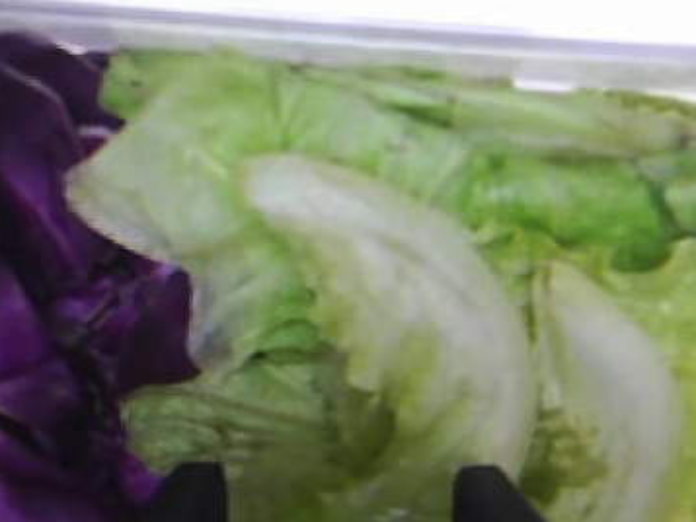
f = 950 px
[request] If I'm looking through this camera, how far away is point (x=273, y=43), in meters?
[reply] 0.122 meters.
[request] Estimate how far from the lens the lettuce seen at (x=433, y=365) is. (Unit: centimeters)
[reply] 12.1 centimeters.
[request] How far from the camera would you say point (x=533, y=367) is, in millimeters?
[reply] 124 millimeters.
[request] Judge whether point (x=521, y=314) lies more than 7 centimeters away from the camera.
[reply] Yep.
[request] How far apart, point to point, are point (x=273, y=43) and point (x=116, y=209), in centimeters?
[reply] 3.1 centimeters.
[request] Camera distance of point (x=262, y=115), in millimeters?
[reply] 122 millimeters.
